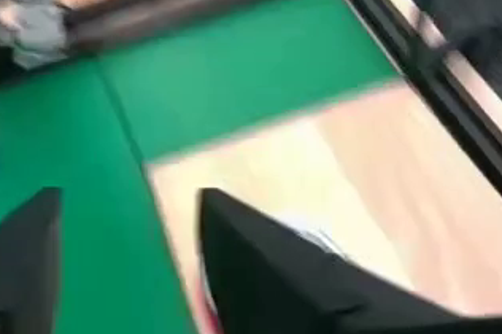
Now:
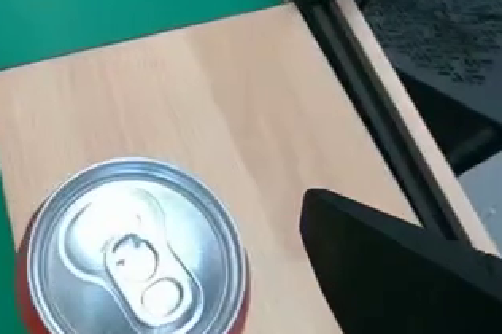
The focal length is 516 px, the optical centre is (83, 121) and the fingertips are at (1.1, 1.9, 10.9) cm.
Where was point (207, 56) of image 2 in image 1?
[333, 138]
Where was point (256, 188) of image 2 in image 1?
[393, 249]
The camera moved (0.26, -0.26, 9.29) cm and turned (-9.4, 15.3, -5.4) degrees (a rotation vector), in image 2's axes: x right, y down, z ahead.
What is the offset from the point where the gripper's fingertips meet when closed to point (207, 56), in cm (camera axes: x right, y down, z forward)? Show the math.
Same point in image 1: (333, 138)
Lens distortion: small
With the camera's turn undone = (333, 138) rotated by (9.4, -15.3, 5.4) degrees = (181, 70)
Disparity in x = 181 − 207 = -26 px
Pixels from centre = 181 − 83 = 98 px
Depth = (focal length × move right − pixels from centre × move ahead) ÷ disparity = (516 × 0.26 − 98 × 9.29) ÷ (-26) = (134.16 − 910.42) ÷ (-26) = -776.26 ÷ (-26) = 29.9 cm
Right of the camera = (x − centre x) × depth ÷ focal length = (207 − 83) × 29.9 ÷ 516 = 7.2 cm
Down from the camera = (y − centre y) × depth ÷ focal length = (56 − 121) × 29.9 ÷ 516 = -3.8 cm
From the fingertips = (right, down, depth) − fingertips = (7.2, -3.8, 29.9) − (1.1, 1.9, 10.9) = (6.1, -5.7, 19.0) cm
Is that point where the fingertips would close? no
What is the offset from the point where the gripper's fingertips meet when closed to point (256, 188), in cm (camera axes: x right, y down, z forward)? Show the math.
Same point in image 1: (393, 249)
Lens distortion: small
With the camera's turn undone = (393, 249) rotated by (9.4, -15.3, 5.4) degrees = (215, 172)
Disparity in x = 215 − 256 = -41 px
Pixels from centre = 215 − 83 = 132 px
Depth = (focal length × move right − pixels from centre × move ahead) ÷ disparity = (516 × 0.26 − 132 × 9.29) ÷ (-41) = (134.16 − 1226.28) ÷ (-41) = -1092.12 ÷ (-41) = 26.6 cm
Right of the camera = (x − centre x) × depth ÷ focal length = (256 − 83) × 26.6 ÷ 516 = 8.9 cm
Down from the camera = (y − centre y) × depth ÷ focal length = (188 − 121) × 26.6 ÷ 516 = 3.5 cm
From the fingertips = (right, down, depth) − fingertips = (8.9, 3.5, 26.6) − (1.1, 1.9, 10.9) = (7.8, 1.6, 15.7) cm
Is that point where the fingertips would close? no
